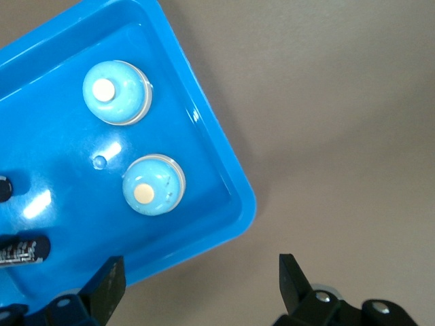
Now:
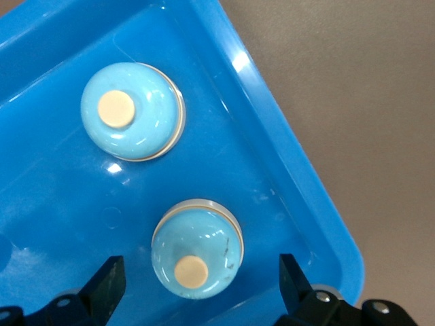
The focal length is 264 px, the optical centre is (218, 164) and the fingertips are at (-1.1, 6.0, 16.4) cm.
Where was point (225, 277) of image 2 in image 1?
[166, 200]
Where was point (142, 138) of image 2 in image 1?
[119, 110]
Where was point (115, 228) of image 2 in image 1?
[101, 169]
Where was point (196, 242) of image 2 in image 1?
[149, 177]
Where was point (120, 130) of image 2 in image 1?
[106, 103]
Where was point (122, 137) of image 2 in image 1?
[107, 108]
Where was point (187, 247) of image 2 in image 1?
[143, 179]
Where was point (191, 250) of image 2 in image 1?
[145, 181]
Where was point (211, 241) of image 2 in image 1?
[158, 177]
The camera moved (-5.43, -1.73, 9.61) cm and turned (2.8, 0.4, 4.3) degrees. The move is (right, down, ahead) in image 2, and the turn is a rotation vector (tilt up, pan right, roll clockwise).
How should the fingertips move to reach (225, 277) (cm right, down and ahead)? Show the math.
Same point in image 1: (166, 200)
Lens distortion: small
Corrected for the turn = (166, 200) rotated by (-2.8, -0.4, -4.3) degrees = (167, 217)
Parallax in y = 217 - 277 = -60 px
Pixels from centre = 217 - 164 = 53 px
Depth = (focal length × move down - pixels from centre × move ahead) / parallax = (264 × (-1.73) - 53 × 9.61) / (-60) = (-456.72 - 509.33) / (-60) = -966.05 / (-60) = 16.1 cm
Right of the camera = (x - centre x) × depth / focal length = (225 - 218) × 16.1 / 264 = 0.4 cm
Down from the camera = (y - centre y) × depth / focal length = (277 - 164) × 16.1 / 264 = 6.9 cm
From the fingertips = (right, down, depth) - fingertips = (0.4, 6.9, 16.1) - (-1.1, 6.0, 16.4) = (1.5, 0.9, -0.3) cm
Between the fingers? yes
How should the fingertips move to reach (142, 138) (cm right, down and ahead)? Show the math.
Same point in image 1: (119, 110)
Lens distortion: small
Corrected for the turn = (119, 110) rotated by (-2.8, -0.4, -4.3) degrees = (114, 131)
Parallax in x = 114 - 142 = -28 px
Pixels from centre = 114 - 218 = -104 px
Depth = (focal length × move right - pixels from centre × move ahead) / parallax = (264 × (-5.43) - (-104) × 9.61) / (-28) = (-1433.52 - (-999.44)) / (-28) = -434.08 / (-28) = 15.5 cm
Right of the camera = (x - centre x) × depth / focal length = (142 - 218) × 15.5 / 264 = -4.5 cm
Down from the camera = (y - centre y) × depth / focal length = (138 - 164) × 15.5 / 264 = -1.5 cm
From the fingertips = (right, down, depth) - fingertips = (-4.5, -1.5, 15.5) - (-1.1, 6.0, 16.4) = (-3.4, -7.5, -0.9) cm
Between the fingers? no
